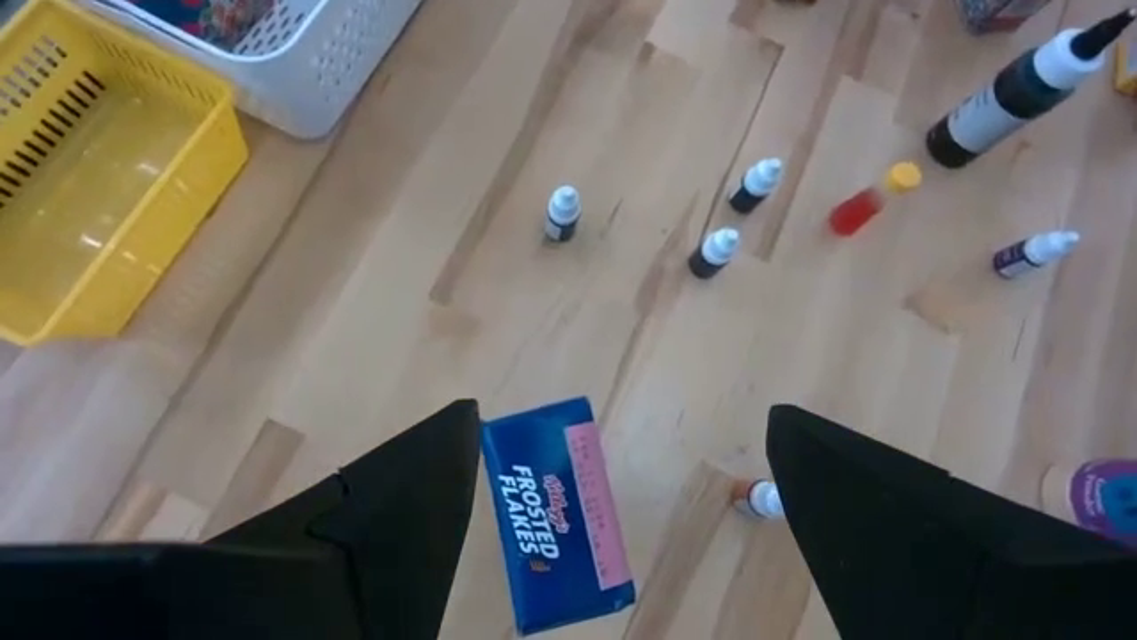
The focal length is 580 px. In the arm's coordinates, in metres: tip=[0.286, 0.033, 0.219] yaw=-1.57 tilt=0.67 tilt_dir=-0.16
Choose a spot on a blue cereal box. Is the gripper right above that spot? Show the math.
Blue cereal box: pixel (555, 516)
Going straight down, the gripper lands at: (571, 464)
Gap right in the image ≈ -0.005 m
Gap up in the image ≈ -0.017 m
Image right, in the arm's axes = (cos(yaw), sin(yaw)) = (cos(-1.57), sin(-1.57)) = (0.001, -1.000)
Image up, in the arm's axes = (-sin(yaw), cos(yaw)) = (1.000, 0.001)
Move = gap right × image right + gap up × image up = -0.005 × (0.001, -1.000) + (-0.017) × (1.000, 0.001) = (-0.017, 0.005) m
Goal = tip + move = (0.286, 0.033) + (-0.017, 0.005) = (0.269, 0.038) m
Length of the move = √((-0.017)² + 0.005²) = 0.018 m
Lined up (within 0.02 m)? 0.018 < 0.02, so yes
